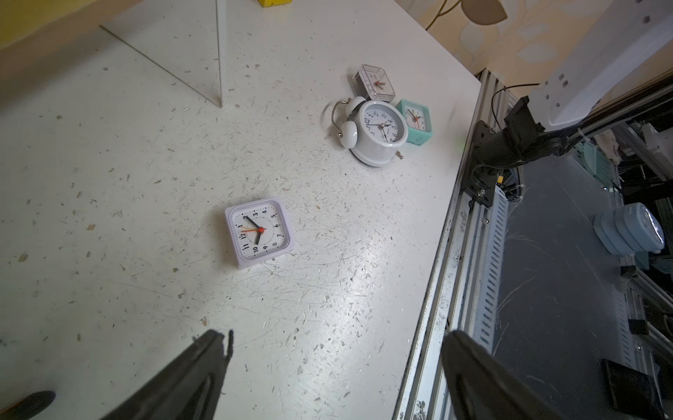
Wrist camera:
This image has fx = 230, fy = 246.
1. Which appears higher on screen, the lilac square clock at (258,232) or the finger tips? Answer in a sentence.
The lilac square clock at (258,232) is higher in the picture.
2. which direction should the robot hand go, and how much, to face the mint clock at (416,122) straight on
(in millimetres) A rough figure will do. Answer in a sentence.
You'd go 140 millimetres to the right and 33 millimetres up.
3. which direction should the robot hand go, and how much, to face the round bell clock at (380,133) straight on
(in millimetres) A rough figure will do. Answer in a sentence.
You'd go 67 millimetres to the right and 27 millimetres up.
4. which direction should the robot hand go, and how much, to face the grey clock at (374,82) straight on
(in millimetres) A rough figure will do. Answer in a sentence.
You'd go 65 millimetres to the right and 89 millimetres up.
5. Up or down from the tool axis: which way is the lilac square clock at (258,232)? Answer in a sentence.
In the gripper frame, pointing straight at the lilac square clock at (258,232) requires the gripper to move down.
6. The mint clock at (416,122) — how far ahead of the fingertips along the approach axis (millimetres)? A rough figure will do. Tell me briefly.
357 millimetres or so.
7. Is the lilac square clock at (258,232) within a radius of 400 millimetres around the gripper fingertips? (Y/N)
Y.
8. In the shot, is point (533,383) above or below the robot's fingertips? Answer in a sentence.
In the shot, point (533,383) is below the robot's fingertips.
